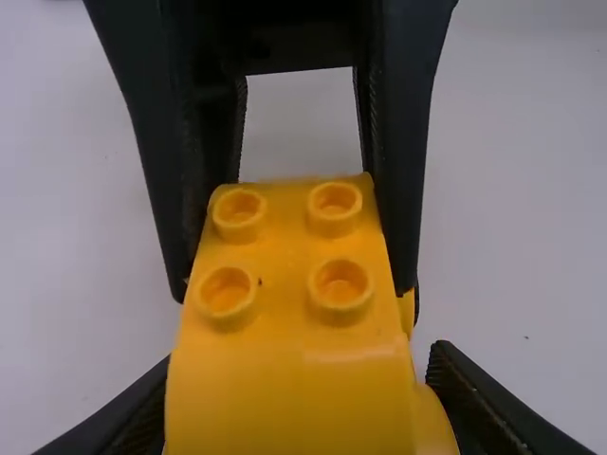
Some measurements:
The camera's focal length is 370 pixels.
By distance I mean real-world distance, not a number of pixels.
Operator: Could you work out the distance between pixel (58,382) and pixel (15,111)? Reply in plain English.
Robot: Roughly 0.168 m in a straight line.
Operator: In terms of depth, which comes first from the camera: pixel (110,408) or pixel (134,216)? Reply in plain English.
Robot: That would be pixel (110,408).
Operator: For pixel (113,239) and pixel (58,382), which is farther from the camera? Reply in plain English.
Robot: Pixel (113,239) is farther.
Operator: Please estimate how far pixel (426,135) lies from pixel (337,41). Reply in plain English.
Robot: I get 0.061 m.
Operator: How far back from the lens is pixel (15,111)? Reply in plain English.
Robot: Roughly 0.200 m from the viewpoint.
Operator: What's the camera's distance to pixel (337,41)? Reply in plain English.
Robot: 0.111 m, roughly.
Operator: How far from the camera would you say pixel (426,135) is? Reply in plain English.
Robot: Pixel (426,135) sits about 0.067 m away.
